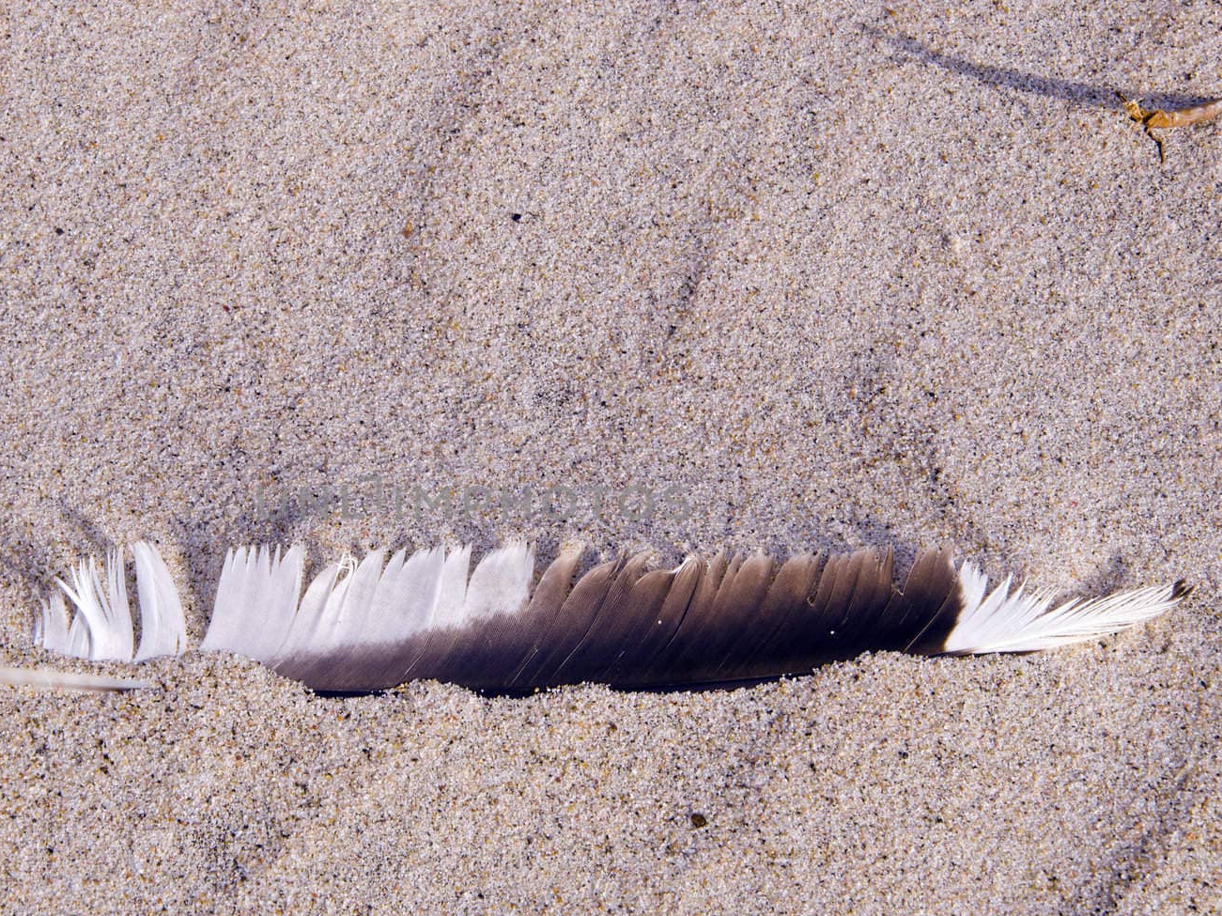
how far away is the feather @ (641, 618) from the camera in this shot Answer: Approximately 22.4 cm
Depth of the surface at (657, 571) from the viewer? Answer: Approximately 22.7 cm
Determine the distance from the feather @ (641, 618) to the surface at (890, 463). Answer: Approximately 6.4 cm
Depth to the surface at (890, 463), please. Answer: Approximately 23.7 cm
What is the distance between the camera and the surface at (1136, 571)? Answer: Approximately 23.4 cm
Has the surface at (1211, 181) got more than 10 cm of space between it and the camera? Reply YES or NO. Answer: YES
